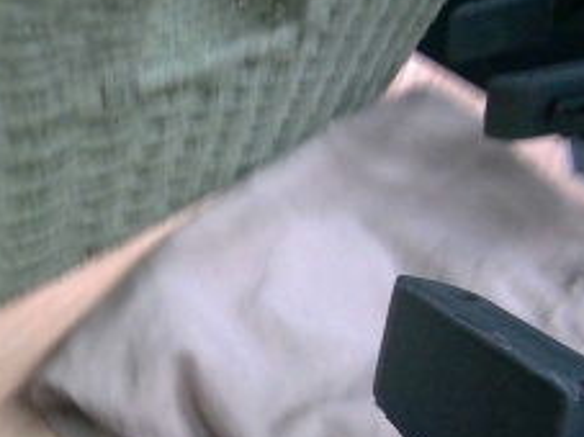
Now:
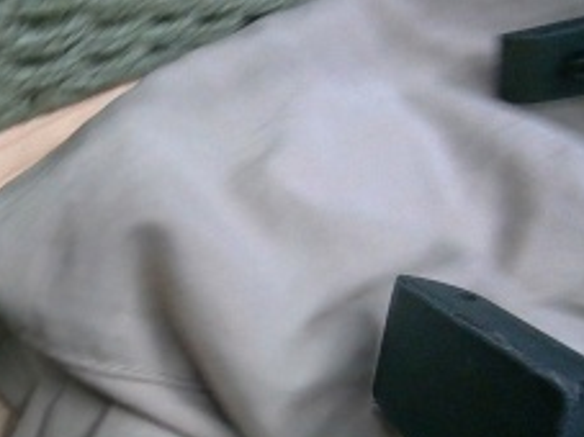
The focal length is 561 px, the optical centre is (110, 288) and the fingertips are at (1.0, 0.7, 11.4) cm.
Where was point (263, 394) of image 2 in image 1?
out of view
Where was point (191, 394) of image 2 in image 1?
out of view
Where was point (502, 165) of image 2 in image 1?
[434, 274]
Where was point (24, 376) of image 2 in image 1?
out of view
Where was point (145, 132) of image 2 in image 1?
[170, 274]
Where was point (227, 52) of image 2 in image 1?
[227, 210]
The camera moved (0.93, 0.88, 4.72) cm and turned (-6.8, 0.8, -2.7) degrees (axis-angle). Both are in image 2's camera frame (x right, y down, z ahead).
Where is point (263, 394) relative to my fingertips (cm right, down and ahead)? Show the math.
In image 1: out of view, so can't triangulate
Depth by eye ~ 9.0 cm
Right of the camera = (x - centre x) * depth / focal length = (263 - 110) * 9.0 / 561 = 2.5 cm
Down from the camera = (y - centre y) * depth / focal length = (394 - 288) * 9.0 / 561 = 1.7 cm
Offset = (right, down, depth) - fingertips = (2.5, 1.7, 9.0) - (1.0, 0.7, 11.4) = (1.5, 1.0, -2.4) cm
If I closed now, would that point be between the fingertips? yes
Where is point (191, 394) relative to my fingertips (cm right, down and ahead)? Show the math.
In image 1: out of view, so can't triangulate
Depth by eye ~ 9.2 cm
Right of the camera = (x - centre x) * depth / focal length = (191 - 110) * 9.2 / 561 = 1.3 cm
Down from the camera = (y - centre y) * depth / focal length = (394 - 288) * 9.2 / 561 = 1.7 cm
Offset = (right, down, depth) - fingertips = (1.3, 1.7, 9.2) - (1.0, 0.7, 11.4) = (0.3, 1.0, -2.2) cm
If I closed now, would that point be between the fingertips? yes
